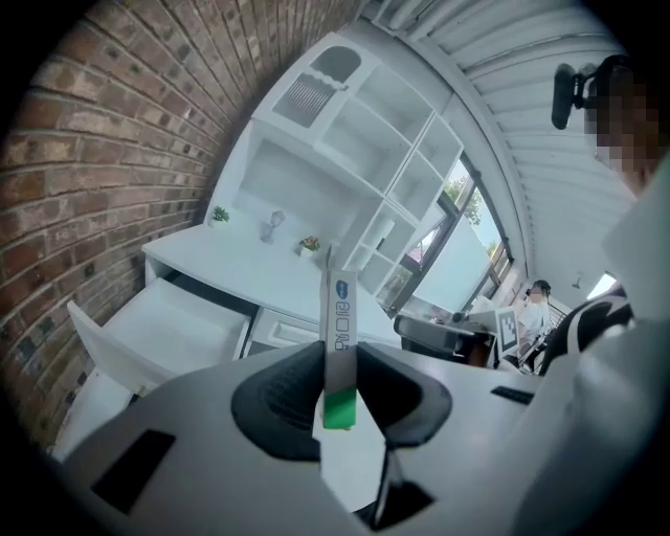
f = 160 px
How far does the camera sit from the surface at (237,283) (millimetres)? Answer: 407 mm.
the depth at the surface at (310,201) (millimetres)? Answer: 923 mm.
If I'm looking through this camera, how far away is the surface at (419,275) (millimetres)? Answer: 1797 mm.
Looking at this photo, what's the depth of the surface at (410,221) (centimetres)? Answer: 80.4 cm.
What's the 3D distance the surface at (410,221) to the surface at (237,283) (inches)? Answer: 33.5 in.
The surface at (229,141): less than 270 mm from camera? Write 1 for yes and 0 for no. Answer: 0
